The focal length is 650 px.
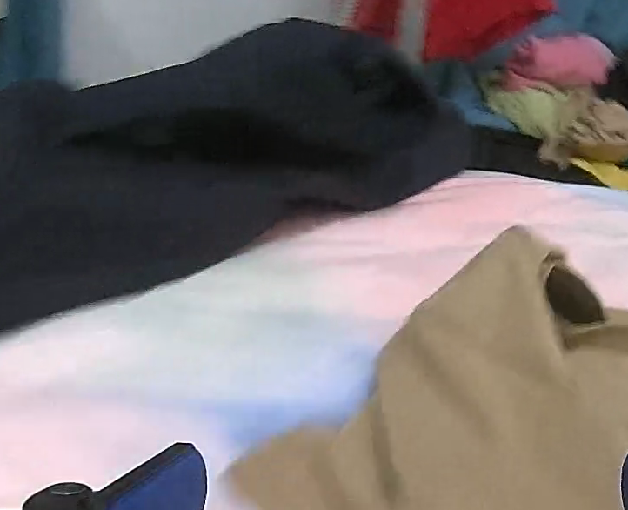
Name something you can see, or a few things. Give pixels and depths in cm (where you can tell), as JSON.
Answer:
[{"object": "pastel bedsheet", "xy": [79, 411], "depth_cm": 29.4}, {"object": "tan T-shirt", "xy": [592, 437]}, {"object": "dark navy garment", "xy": [123, 184], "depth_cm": 38.0}]

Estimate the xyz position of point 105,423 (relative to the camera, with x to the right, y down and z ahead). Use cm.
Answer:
(-10.1, 7.7, 28.8)

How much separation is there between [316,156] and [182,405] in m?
0.203

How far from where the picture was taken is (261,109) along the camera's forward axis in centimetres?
40.2

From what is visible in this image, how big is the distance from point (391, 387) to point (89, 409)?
150 mm

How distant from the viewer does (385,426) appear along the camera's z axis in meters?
0.282

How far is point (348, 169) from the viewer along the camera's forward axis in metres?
0.454

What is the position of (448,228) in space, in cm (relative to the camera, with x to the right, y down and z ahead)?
(9.9, -2.0, 47.3)

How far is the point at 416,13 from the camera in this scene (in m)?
1.078

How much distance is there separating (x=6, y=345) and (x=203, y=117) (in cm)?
18.0

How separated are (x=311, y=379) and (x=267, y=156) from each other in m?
0.165

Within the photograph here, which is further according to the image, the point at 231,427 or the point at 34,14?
the point at 34,14

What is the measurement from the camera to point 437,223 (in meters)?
0.478

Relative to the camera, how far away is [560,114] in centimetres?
125.8

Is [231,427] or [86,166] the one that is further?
[86,166]

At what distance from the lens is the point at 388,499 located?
25.2cm

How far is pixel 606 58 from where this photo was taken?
1343mm

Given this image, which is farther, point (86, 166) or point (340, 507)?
point (86, 166)
